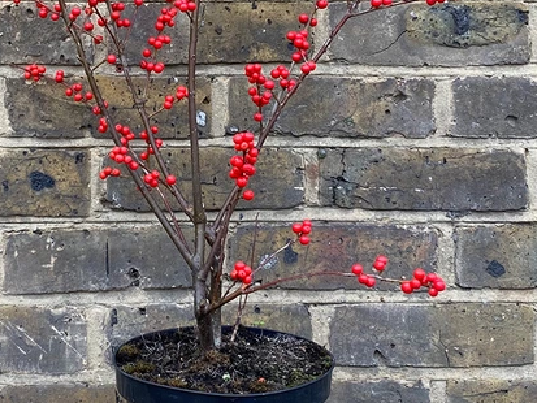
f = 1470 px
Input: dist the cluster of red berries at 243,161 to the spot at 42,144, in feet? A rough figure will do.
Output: 1 ft
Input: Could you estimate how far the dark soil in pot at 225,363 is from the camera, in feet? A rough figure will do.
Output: 5 ft
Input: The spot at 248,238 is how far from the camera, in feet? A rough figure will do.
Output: 5 ft
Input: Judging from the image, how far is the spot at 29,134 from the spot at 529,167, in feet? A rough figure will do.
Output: 2 ft
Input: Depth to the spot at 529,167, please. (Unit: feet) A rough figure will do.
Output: 5 ft
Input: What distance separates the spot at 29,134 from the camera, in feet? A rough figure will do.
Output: 5 ft
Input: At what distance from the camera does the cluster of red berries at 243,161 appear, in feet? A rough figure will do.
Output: 4 ft
